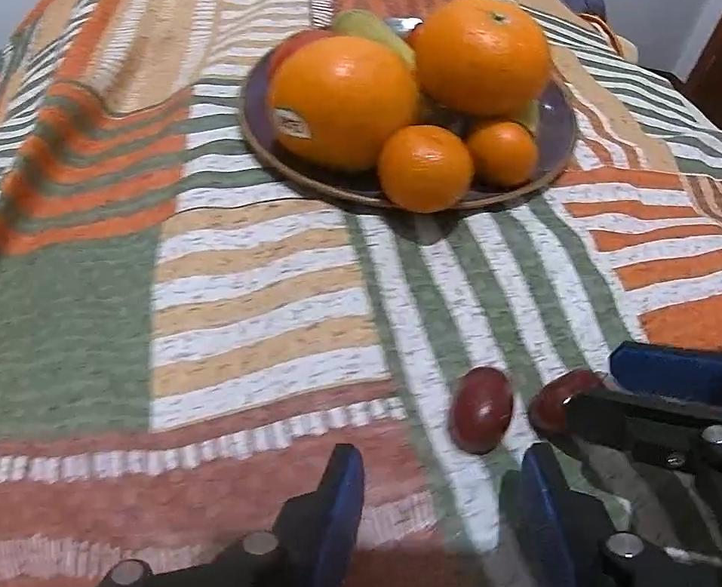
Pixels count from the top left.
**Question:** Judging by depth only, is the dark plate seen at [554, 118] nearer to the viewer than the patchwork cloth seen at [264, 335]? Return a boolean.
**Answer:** False

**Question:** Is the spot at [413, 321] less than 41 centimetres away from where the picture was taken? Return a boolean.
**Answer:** True

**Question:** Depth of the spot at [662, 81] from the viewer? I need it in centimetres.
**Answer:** 36 centimetres

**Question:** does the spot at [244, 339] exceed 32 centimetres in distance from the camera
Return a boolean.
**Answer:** False

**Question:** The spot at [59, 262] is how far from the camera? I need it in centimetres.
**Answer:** 18 centimetres

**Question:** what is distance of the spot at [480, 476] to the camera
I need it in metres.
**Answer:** 0.13 metres

